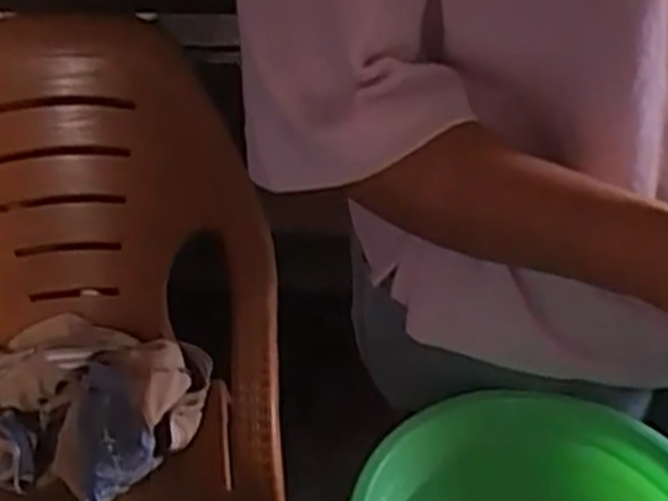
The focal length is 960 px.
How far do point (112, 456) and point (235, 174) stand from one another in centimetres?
41.0

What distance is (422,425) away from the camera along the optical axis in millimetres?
648

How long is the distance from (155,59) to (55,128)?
0.540 ft

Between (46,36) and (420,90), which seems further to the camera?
(46,36)

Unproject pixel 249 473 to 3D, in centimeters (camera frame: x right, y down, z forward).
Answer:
(-9.7, 25.4, 109.3)

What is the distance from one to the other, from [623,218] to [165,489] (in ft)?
2.74

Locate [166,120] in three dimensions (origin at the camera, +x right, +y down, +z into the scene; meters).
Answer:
(-0.223, -0.174, 1.264)

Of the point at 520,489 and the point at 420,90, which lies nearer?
the point at 420,90

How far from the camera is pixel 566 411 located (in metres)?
0.65

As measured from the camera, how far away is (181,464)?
116.9cm

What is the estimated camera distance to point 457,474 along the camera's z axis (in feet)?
2.16

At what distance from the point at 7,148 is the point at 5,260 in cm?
15.3

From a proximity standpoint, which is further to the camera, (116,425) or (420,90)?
(116,425)

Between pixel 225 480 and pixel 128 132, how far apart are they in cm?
47.7

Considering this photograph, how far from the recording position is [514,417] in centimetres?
65.6

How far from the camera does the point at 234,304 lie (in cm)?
127.0

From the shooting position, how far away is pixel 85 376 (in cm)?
120.5

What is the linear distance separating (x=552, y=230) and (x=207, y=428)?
31.49 inches

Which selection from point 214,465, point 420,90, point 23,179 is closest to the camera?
point 420,90

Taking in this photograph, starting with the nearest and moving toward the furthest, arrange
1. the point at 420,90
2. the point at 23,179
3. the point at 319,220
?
the point at 420,90 < the point at 23,179 < the point at 319,220

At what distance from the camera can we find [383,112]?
52.2cm

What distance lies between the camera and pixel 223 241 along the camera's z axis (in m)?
1.32

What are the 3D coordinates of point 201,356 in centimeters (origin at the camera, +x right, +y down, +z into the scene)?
(-17.7, 14.1, 127.0)
